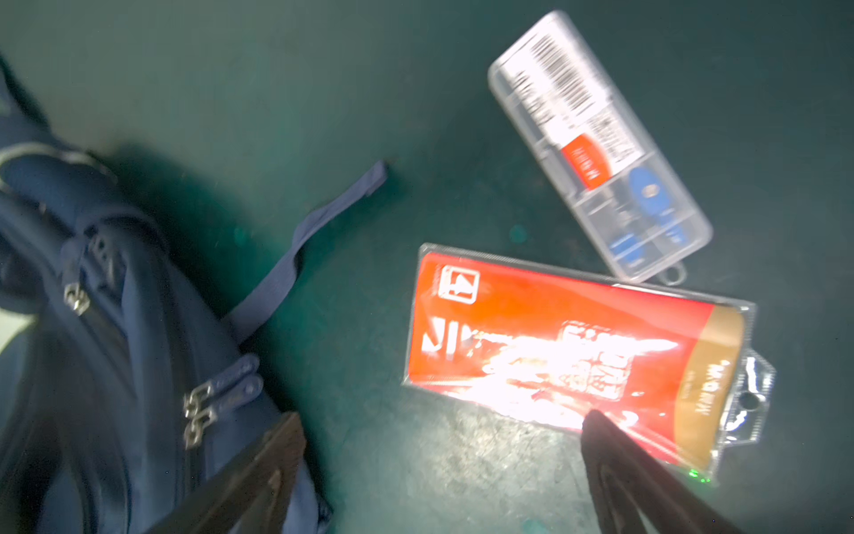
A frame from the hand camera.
- A gripper sweeps horizontally across the image from the left edge to the right edge. Which does it pass first, the red packet near (569,341) or the loose bag strap near (283,274)?
- the loose bag strap
- Would 'it's to the left of the loose bag strap near (283,274)' be a correct hint for locating the red packet near (569,341) in this photo?
- no
